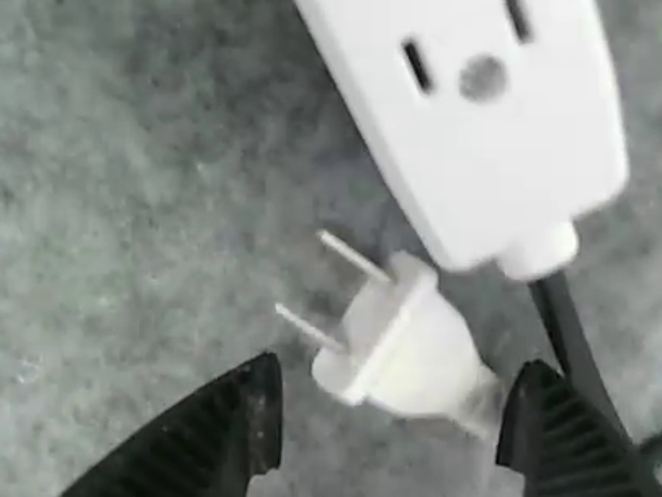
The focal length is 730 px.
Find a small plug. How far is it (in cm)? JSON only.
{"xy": [396, 344], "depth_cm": 10.8}
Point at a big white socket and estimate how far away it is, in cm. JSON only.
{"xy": [453, 51], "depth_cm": 8.2}
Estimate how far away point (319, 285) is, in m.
0.118
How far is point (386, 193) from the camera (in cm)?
11.2
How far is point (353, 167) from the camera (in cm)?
11.0
